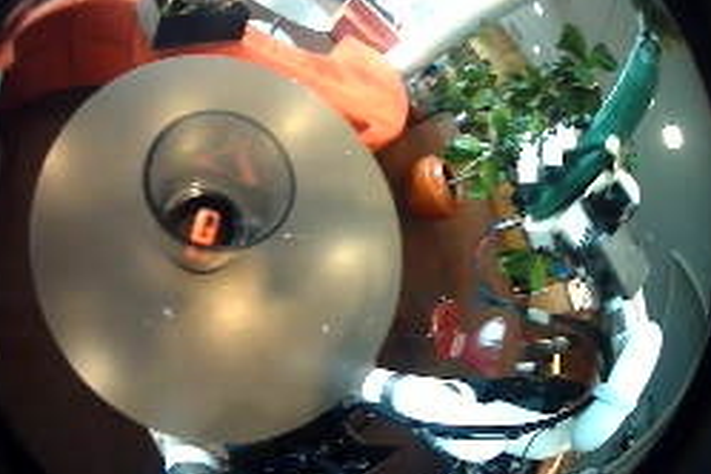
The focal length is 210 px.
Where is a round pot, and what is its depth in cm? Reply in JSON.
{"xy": [429, 189], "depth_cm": 183.5}
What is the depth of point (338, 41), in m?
2.70
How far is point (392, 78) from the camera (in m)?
2.27
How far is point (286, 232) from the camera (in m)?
0.44
